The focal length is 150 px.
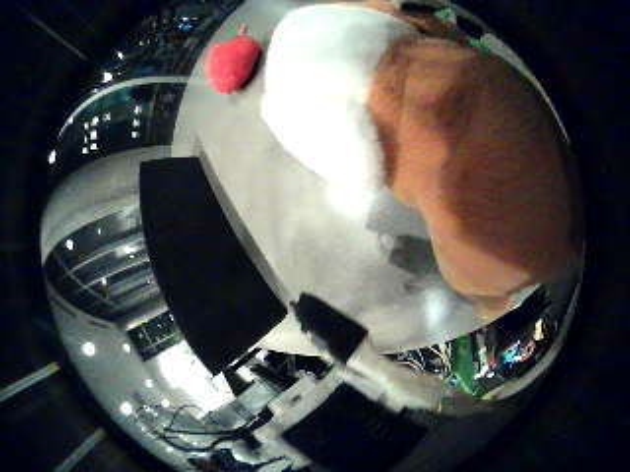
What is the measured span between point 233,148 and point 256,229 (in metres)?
0.124

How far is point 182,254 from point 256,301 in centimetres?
12.3

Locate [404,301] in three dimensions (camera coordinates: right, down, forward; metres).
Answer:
(0.077, 0.058, 0.105)

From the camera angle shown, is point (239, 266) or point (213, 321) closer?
point (213, 321)

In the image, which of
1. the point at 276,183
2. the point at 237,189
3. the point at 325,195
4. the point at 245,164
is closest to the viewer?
the point at 325,195

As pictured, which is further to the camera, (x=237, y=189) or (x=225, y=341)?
(x=237, y=189)

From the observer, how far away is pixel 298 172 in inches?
5.12

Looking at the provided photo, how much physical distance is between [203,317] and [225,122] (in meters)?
0.279

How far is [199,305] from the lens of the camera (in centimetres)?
13.8

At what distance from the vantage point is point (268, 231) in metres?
0.178

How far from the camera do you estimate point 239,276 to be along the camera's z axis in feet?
0.644

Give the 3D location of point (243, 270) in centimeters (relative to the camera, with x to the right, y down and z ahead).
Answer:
(-10.4, 5.7, 20.5)

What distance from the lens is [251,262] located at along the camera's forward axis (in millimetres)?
222

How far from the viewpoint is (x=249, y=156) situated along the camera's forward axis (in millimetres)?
164

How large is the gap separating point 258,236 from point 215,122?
0.752 ft

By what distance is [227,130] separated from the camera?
0.178 metres

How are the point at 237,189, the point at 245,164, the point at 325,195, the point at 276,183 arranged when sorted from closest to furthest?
the point at 325,195 → the point at 276,183 → the point at 245,164 → the point at 237,189

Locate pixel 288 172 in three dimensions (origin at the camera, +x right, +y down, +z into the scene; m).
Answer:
(-0.024, -0.059, 0.137)

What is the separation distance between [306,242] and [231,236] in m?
0.148

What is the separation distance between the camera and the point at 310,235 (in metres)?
0.143

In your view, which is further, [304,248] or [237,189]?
[237,189]

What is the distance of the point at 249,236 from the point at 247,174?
0.091 meters

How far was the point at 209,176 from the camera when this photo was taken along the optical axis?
24.6 cm
